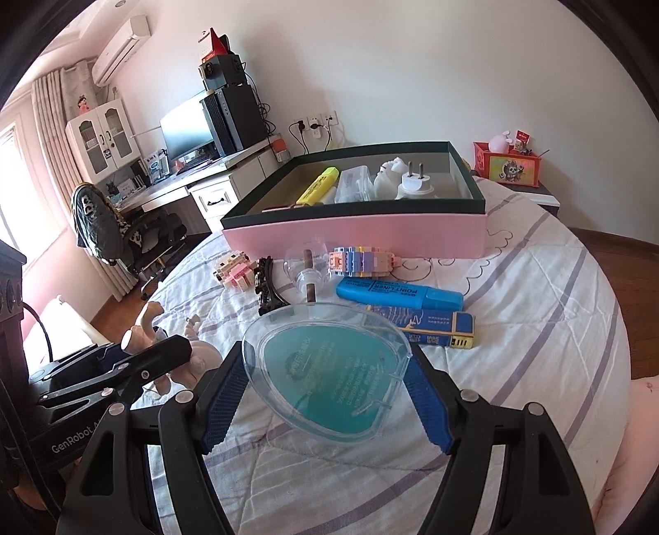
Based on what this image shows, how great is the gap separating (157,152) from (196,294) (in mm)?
2164

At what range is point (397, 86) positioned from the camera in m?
0.963

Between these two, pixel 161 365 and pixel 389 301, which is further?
pixel 389 301

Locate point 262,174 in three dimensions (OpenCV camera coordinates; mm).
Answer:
(-327, -564, 1224)

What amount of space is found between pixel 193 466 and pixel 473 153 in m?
1.503

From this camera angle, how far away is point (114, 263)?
4.137 feet

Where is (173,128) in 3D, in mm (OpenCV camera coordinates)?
(-1033, -1051, 1275)

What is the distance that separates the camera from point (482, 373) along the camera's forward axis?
129 mm

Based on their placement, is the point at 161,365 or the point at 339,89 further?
the point at 339,89

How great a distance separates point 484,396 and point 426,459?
51mm

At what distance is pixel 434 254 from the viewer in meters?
0.218

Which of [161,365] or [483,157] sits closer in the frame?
[161,365]

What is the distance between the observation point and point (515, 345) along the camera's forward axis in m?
0.132

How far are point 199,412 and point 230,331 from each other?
0.155 meters

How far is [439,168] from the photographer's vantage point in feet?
1.178

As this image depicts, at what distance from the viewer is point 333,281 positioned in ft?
0.763

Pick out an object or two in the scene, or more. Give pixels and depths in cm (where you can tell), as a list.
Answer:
- clear teal egg-shaped case (329, 370)
- white plug (414, 185): 22.6 cm
- yellow highlighter (319, 185): 31.9 cm
- small blue box (436, 327): 15.2 cm
- clear container (354, 185)
- blue highlighter (399, 292): 18.4 cm

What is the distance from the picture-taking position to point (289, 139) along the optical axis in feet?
4.342
